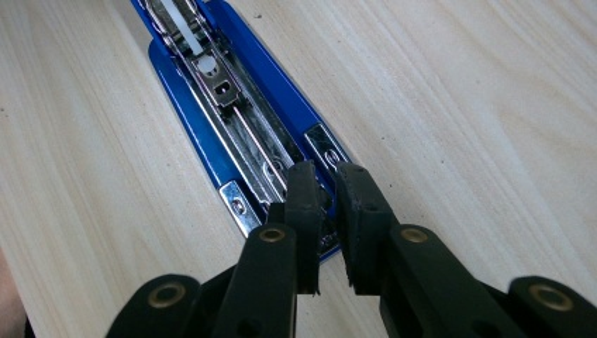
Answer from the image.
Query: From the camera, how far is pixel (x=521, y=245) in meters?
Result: 0.128
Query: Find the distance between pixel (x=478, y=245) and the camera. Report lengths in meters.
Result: 0.130
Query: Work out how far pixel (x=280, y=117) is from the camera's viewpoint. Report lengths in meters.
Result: 0.138
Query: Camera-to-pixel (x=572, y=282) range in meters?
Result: 0.124
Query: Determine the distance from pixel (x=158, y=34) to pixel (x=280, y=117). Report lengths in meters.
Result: 0.066
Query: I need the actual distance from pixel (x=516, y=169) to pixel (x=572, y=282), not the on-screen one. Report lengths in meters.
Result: 0.050
